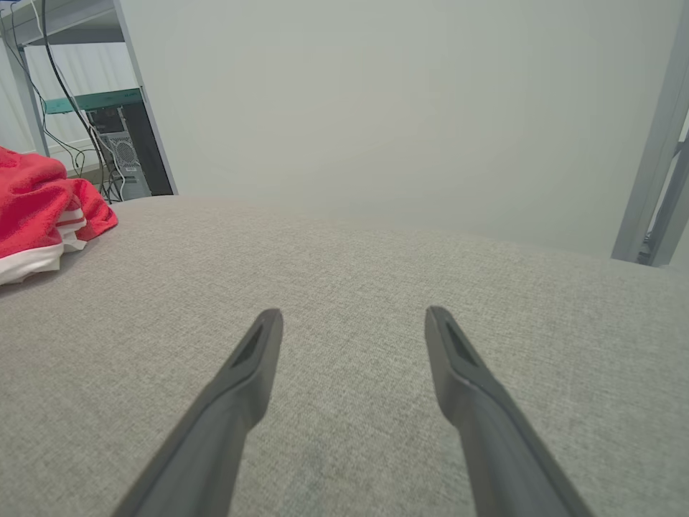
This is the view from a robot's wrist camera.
Measured from the camera, the closer of the spot at column 411, row 382 and the spot at column 671, row 164 is the spot at column 411, row 382.
The camera sees the spot at column 664, row 481 at a depth of 9.3cm.
The vector from the spot at column 664, row 481 to the spot at column 342, row 306 has a length of 13.8cm.
The spot at column 514, row 129 and the spot at column 411, row 382 are 45.2cm apart.
